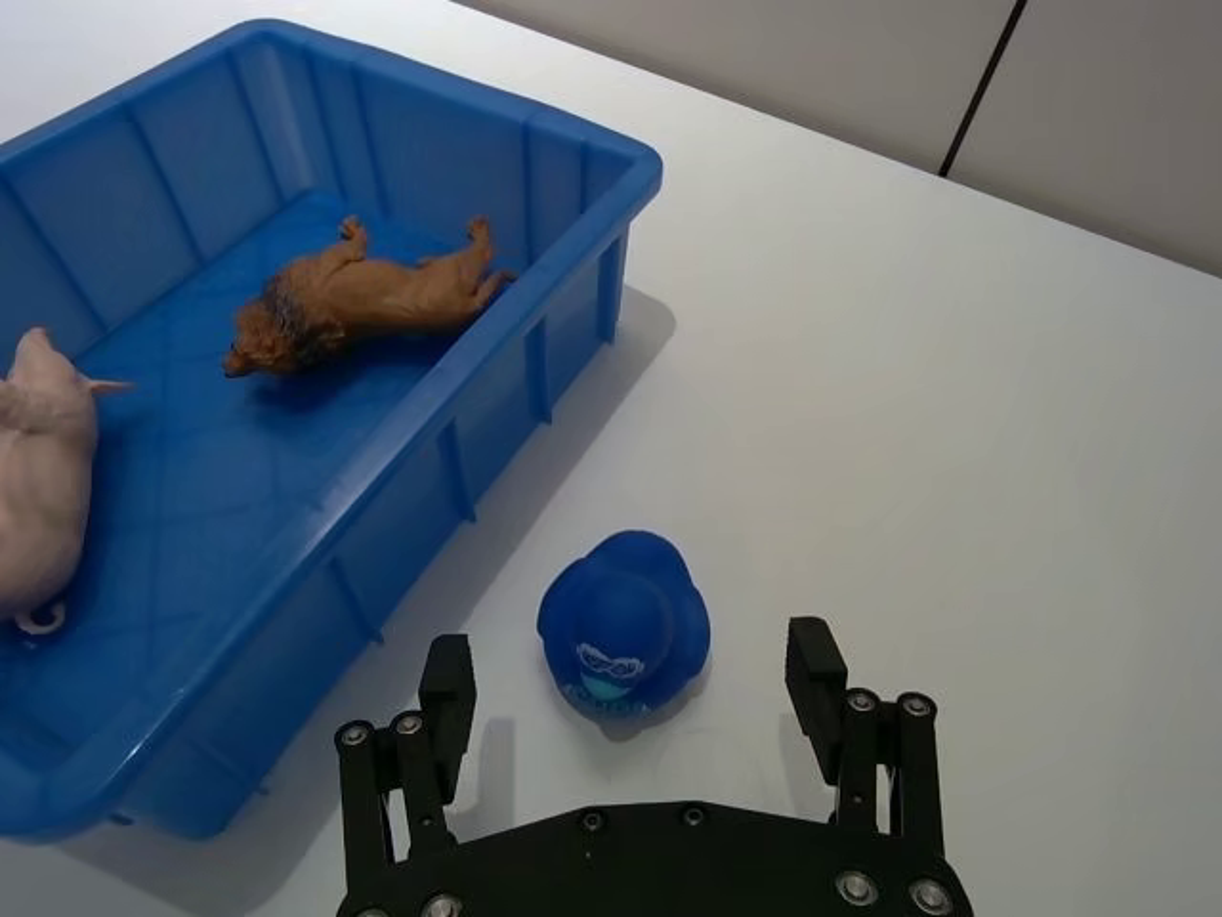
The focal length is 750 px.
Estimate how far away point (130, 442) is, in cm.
24.8
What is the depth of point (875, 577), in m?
0.237
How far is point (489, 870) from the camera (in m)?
0.105
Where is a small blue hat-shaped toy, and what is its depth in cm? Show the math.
Position in the image: (623, 629)
Edges: (586, 555), (662, 707)
Size in pixels = √((662 − 586)² + (707 − 555)²) = 170 px
Real size ≈ 4.4 cm
Depth = focal length × real size ÷ size in pixels = 750 × 4.4 ÷ 170 = 19.4 cm
